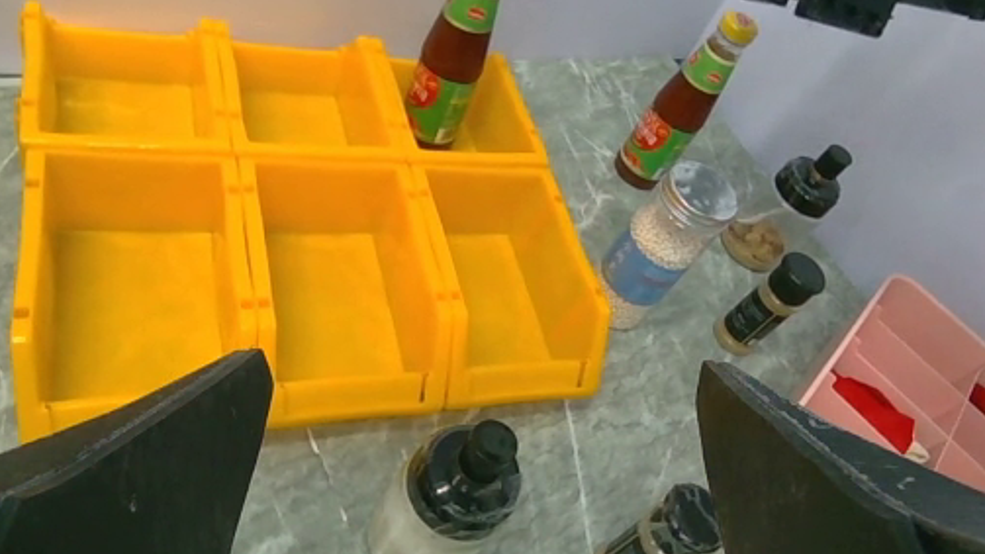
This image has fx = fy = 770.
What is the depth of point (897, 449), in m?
0.60
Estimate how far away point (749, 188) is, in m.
0.85
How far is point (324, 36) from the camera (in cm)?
68.7
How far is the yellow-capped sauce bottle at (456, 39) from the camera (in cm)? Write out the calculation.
Real span ≈ 4.8 cm
Edge pixels: (429, 30), (487, 49)
Apparent span = sqrt((487 - 429)^2 + (49 - 30)^2) = 61 px
Distance = focal length * real span / apparent span = 770 * 4.8 / 61 = 60.6 cm
